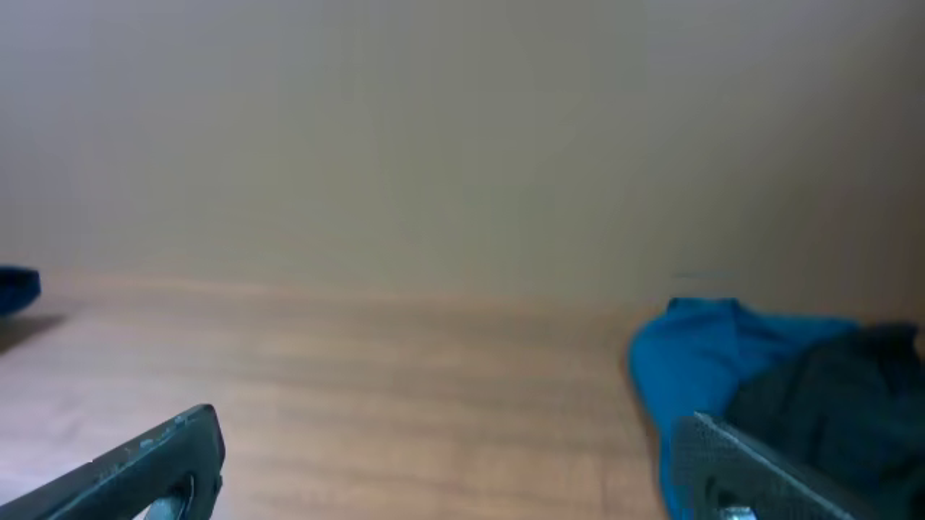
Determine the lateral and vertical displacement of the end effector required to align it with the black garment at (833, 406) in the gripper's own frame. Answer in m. Right 0.256 m; down 0.153 m.
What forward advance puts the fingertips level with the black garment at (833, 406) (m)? About 0.177 m.
